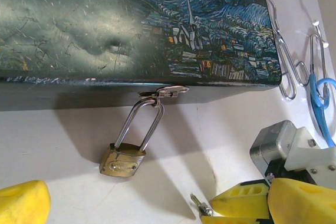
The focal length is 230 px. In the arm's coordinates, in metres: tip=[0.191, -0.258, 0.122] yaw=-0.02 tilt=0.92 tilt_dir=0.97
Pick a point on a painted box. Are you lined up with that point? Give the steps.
Painted box: at (114, 17)
Spot straight below the gripper: (79, 179)
Offset right in the image ≈ -0.016 m (as if seen from straight overhead; perspective puts the point's pixel right of the landing spot)
Offset up in the image ≈ 0.083 m
Image right, in the arm's axes = (cos(yaw), sin(yaw)) = (cos(-0.02), sin(-0.02)) = (1.000, -0.020)
Image up, in the arm's axes = (-sin(yaw), cos(yaw)) = (0.020, 1.000)
Move = offset right · image right + offset up · image up = -0.016 · (1.000, -0.020) + 0.083 · (0.020, 1.000) = (-0.014, 0.083) m
New position = tip + move = (0.191, -0.258) + (-0.014, 0.083) = (0.177, -0.175) m
Length of the move = √((-0.014)² + 0.083²) = 0.084 m
Lined up (within 0.02 m)? 0.084 ≥ 0.02, so no
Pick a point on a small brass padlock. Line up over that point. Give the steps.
Small brass padlock: at (122, 161)
Spot straight below the gripper: (79, 179)
Offset right in the image ≈ 0.026 m
Offset up in the image ≈ 0.013 m
Image right, in the arm's axes = (cos(yaw), sin(yaw)) = (cos(-0.02), sin(-0.02)) = (1.000, -0.020)
Image up, in the arm's axes = (-sin(yaw), cos(yaw)) = (0.020, 1.000)
Move = offset right · image right + offset up · image up = 0.026 · (1.000, -0.020) + 0.013 · (0.020, 1.000) = (0.026, 0.012) m
New position = tip + move = (0.191, -0.258) + (0.026, 0.012) = (0.217, -0.246) m
Length of the move = √(0.026² + 0.012²) = 0.029 m
Lined up already (within 0.02 m)? 0.029 ≥ 0.02, so no
